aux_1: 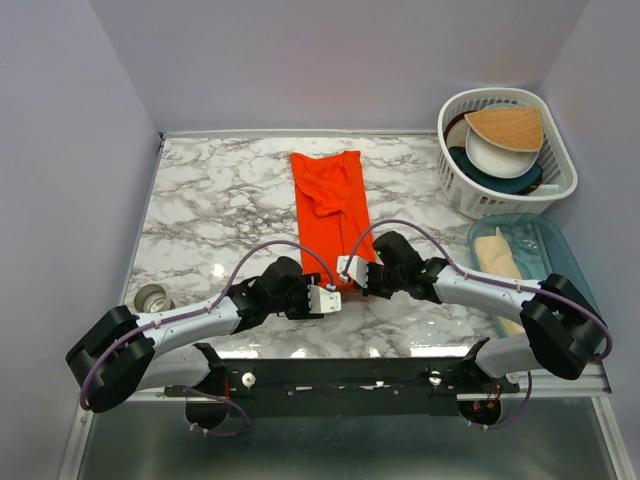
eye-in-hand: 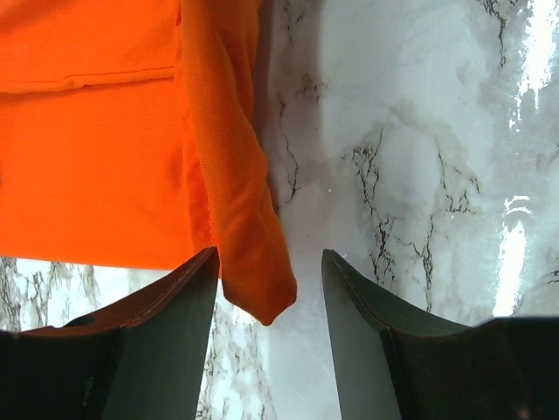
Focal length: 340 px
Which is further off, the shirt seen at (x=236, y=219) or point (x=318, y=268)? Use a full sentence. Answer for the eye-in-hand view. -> Of the shirt seen at (x=236, y=219) and point (x=318, y=268), the one farther from the camera is point (x=318, y=268).
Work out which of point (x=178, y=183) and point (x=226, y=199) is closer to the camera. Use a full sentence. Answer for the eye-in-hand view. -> Looking at point (x=178, y=183) and point (x=226, y=199), the camera sits closer to point (x=226, y=199).
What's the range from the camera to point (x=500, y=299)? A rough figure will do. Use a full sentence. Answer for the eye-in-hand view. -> The picture puts point (x=500, y=299) at a depth of 15 cm.
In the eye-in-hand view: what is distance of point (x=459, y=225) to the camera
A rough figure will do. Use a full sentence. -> Point (x=459, y=225) sits 15 cm from the camera.
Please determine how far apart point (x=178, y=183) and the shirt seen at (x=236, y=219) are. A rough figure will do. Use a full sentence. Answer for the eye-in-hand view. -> Between point (x=178, y=183) and the shirt seen at (x=236, y=219), the distance is 8 cm.
